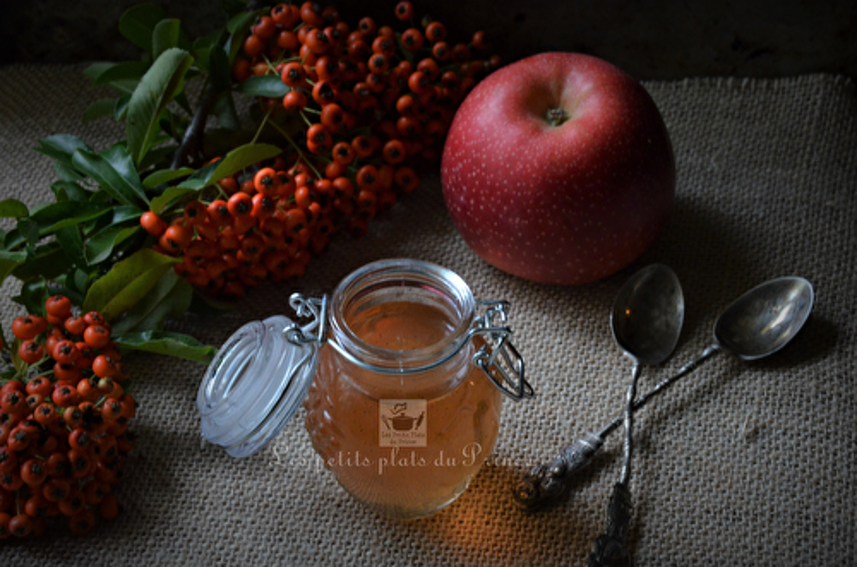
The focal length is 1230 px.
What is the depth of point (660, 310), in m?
0.477
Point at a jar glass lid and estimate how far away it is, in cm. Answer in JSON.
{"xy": [254, 386], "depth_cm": 37.2}
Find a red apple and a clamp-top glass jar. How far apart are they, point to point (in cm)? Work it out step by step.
Red apple: pixel (559, 168), depth ≈ 45.4 cm
Clamp-top glass jar: pixel (376, 384), depth ≈ 38.5 cm
Offset across the image ≈ 9.8 cm
Depth offset = 45.4 − 38.5 = 6.9 cm
Straight-line distance = √(offset across the image² + depth offset²) = √(9.8² + 6.9²) = 12.0 cm
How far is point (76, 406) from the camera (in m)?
0.406
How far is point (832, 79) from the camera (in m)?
0.552
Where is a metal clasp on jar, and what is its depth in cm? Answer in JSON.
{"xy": [482, 326], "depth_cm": 38.3}
